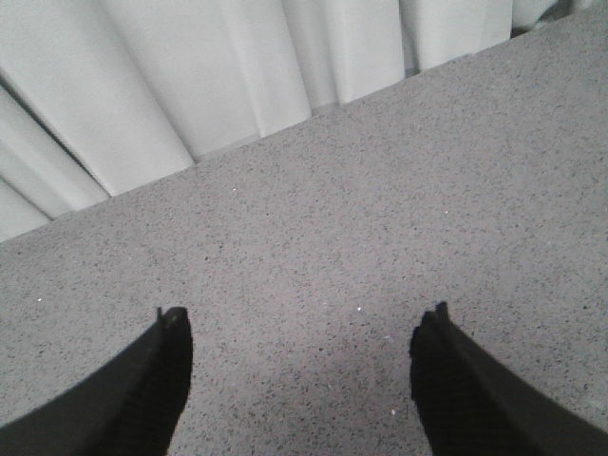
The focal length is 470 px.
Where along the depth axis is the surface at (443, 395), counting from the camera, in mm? I'd estimate 95 millimeters.
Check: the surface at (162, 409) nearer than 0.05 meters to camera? No
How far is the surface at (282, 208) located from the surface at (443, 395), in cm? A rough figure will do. That's roughly 42 centimeters.
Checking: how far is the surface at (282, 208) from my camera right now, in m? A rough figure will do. 0.51 meters.
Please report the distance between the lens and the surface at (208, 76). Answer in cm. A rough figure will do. Approximately 49 centimeters.
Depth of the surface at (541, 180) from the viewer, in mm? It's roughly 490 millimeters from the lens.
